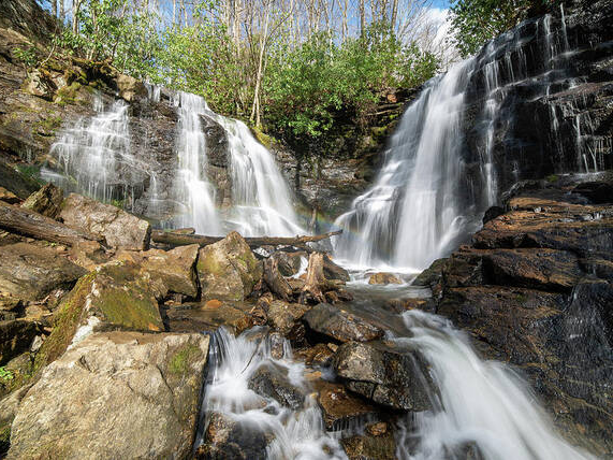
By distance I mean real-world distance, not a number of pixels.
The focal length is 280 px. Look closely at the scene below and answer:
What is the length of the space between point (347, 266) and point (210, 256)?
18.6 ft

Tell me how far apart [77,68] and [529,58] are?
1634 centimetres

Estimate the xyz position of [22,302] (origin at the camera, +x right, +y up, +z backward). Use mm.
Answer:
(-3173, -807, -3120)

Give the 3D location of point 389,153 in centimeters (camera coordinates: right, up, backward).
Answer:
(410, 380, -1367)

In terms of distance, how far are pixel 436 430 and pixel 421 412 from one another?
0.19m

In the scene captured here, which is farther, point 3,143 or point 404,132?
point 404,132

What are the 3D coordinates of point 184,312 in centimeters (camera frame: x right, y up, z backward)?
(-194, -130, -442)

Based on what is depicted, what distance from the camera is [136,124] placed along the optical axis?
10.8 m

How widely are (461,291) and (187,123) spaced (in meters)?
12.1

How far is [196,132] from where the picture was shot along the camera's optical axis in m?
11.9

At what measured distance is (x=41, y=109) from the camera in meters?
8.97

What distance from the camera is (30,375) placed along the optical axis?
8.11ft

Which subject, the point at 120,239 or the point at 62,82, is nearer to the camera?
the point at 120,239

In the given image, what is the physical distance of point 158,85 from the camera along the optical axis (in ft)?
45.5

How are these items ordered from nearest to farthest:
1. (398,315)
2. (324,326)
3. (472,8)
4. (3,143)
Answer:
(324,326) → (398,315) → (3,143) → (472,8)

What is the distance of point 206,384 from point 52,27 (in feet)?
66.2

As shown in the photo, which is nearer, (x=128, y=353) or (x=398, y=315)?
(x=128, y=353)

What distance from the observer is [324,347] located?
362cm

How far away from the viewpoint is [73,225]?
17.6 ft

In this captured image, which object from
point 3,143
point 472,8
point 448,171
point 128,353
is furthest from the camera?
point 472,8

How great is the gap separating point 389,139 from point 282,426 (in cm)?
1388

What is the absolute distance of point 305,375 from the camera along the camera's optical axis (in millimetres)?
3179

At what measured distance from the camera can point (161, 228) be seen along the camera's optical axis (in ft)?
28.9
